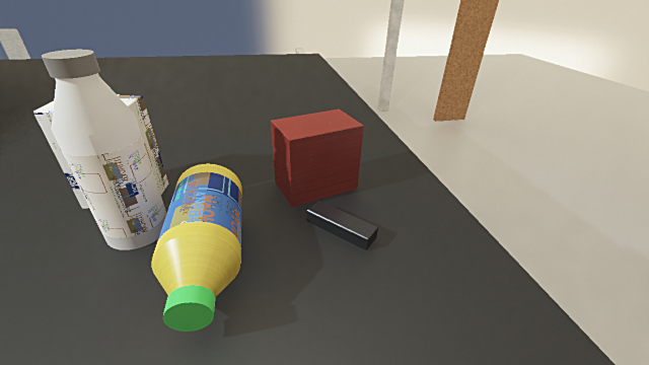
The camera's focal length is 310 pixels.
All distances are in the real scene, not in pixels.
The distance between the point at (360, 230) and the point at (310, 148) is 0.095 metres.
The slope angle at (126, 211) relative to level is 90°.
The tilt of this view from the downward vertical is 56°.
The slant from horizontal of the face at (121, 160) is 90°.
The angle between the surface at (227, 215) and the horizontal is 49°.
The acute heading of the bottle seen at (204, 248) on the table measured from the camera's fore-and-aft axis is 12°.
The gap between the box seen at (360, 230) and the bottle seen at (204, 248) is 0.063 metres.
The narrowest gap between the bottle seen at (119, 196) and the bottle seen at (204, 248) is 0.013 metres.
